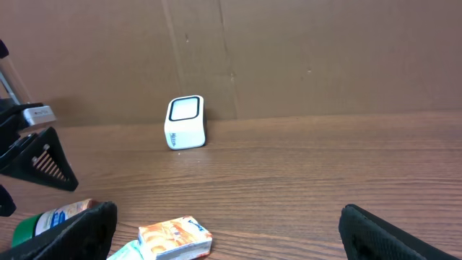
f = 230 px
(1) Sideways move to line up with the orange box located at (175, 239), please.
Solution: That's 6.1 centimeters left.
(2) In the gripper's frame of reference, is the orange box located at (175, 239) up or down from the jaws' axis, and how much?
Solution: Looks like 15.2 centimeters down.
(3) What's the planar correction from the current tool axis to the green lid located at (24, 231)?
Solution: Move 24.5 centimeters left and 15.6 centimeters down to align with the green lid located at (24, 231).
(4) Depth estimate for the green lid located at (24, 231), please.
Solution: Roughly 27.8 centimeters.
